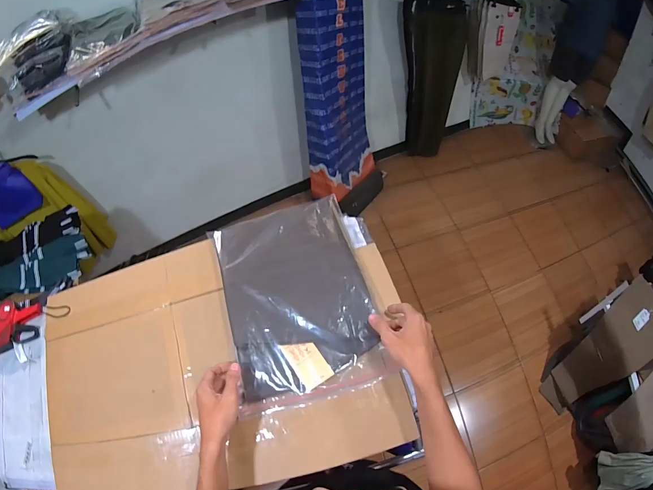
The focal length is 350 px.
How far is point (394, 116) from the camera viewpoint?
1.90 meters

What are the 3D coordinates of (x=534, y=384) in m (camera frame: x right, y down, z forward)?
(1.053, 0.637, 1.390)

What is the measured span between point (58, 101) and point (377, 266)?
54.01 inches

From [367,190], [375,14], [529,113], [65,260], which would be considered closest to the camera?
[65,260]

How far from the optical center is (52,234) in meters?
0.88

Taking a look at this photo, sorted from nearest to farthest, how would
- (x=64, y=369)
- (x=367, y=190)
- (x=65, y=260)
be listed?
1. (x=64, y=369)
2. (x=65, y=260)
3. (x=367, y=190)

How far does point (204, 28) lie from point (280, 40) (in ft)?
1.16

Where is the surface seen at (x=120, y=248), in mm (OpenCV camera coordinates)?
(-1131, 7, 1695)

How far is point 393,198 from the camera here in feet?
6.47

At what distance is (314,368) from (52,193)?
4.565ft

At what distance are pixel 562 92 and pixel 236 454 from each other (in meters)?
2.64

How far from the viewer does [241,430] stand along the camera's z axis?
1.725 ft

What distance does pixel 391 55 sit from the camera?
1.67 meters

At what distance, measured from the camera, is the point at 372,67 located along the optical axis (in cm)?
171.8

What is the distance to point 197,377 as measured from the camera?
564 millimetres

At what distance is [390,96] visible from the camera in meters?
1.84

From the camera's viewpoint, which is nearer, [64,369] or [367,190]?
[64,369]

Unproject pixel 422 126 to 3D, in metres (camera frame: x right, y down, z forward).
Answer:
(0.561, -0.667, 1.846)

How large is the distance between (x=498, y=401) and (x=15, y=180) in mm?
2322

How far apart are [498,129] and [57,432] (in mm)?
2797

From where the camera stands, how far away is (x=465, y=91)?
200.0 centimetres

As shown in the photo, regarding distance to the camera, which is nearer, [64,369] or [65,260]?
[64,369]

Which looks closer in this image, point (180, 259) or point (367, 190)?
point (180, 259)
